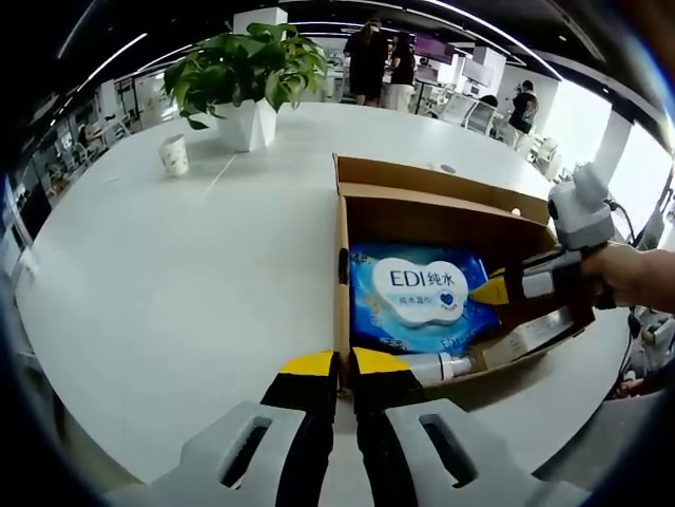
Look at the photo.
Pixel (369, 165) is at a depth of thirty-two centimetres.
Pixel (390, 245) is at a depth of twenty-three centimetres.
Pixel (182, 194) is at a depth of thirty-three centimetres.
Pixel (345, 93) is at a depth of two hundred forty-seven centimetres.
